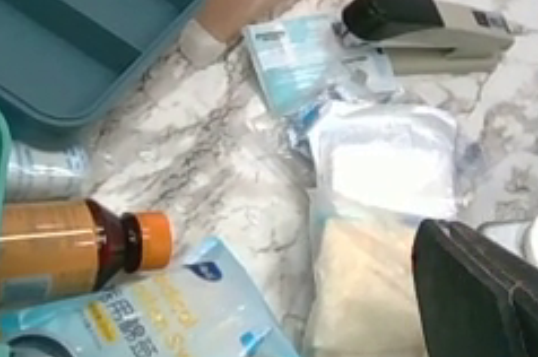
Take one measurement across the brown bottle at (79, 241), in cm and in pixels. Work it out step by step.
Real span ≈ 4.1 cm
Opposite edges: (77, 202), (82, 292)
Span in the image = sqrt((82 - 77)^2 + (292 - 202)^2) = 90 px
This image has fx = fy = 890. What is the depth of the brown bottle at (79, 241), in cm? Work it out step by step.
Depth = focal length * real span / span in the image = 890 * 4.1 / 90 = 40.5 cm
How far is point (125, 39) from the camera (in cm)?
46.5
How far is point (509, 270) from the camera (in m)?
0.116
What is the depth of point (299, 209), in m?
0.509
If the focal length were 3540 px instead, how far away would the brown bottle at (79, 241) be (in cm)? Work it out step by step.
Depth = focal length * real span / span in the image = 3540 * 4.1 / 90 = 161.3 cm
